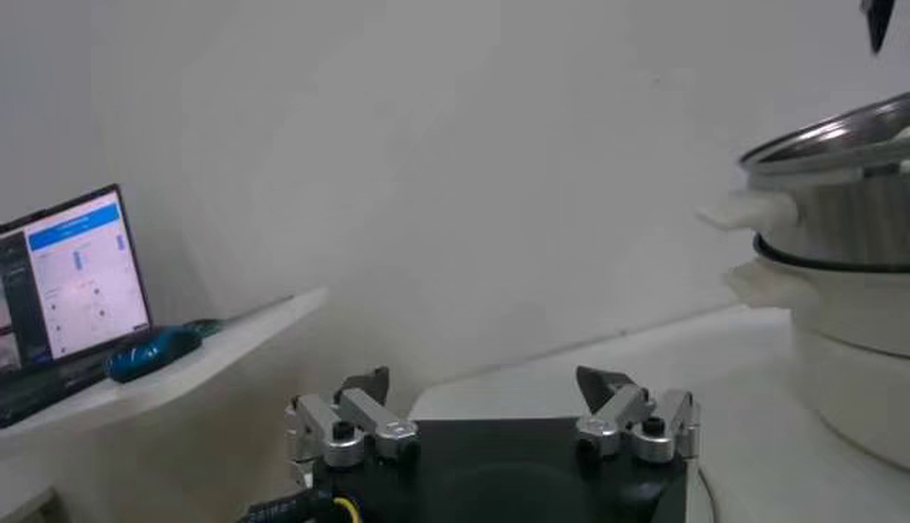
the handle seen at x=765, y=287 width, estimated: 2.6 centimeters
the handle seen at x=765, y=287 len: 6.7 centimeters
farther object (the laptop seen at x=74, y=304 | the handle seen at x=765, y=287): The laptop
